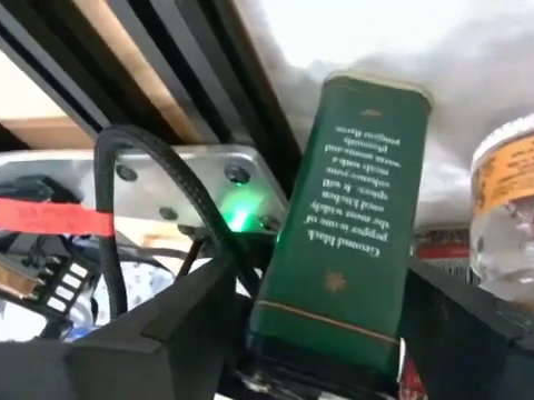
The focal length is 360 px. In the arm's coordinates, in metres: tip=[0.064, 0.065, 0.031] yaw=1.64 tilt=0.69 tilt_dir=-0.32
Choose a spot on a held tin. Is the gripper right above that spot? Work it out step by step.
Held tin: at (347, 228)
Where the gripper would land: (345, 152)
Offset right in the picture ≈ 0.006 m
Offset up in the picture ≈ 0.029 m, after correcting for the viewing angle (in raw pixels, the point is below the landing spot)
Picture right, in the arm's axes = (cos(yaw), sin(yaw)) = (cos(1.64), sin(1.64)) = (-0.069, 0.998)
Picture up, in the arm's axes = (-sin(yaw), cos(yaw)) = (-0.998, -0.069)
Move = offset right × picture right + offset up × picture up = 0.006 × (-0.069, 0.998) + 0.029 × (-0.998, -0.069) = (-0.029, 0.004) m
Target = tip + move = (0.064, 0.065) + (-0.029, 0.004) = (0.035, 0.069) m
Length of the move = √((-0.029)² + 0.004²) = 0.029 m
Lined up (within 0.02 m)? 0.029 ≥ 0.02, so no
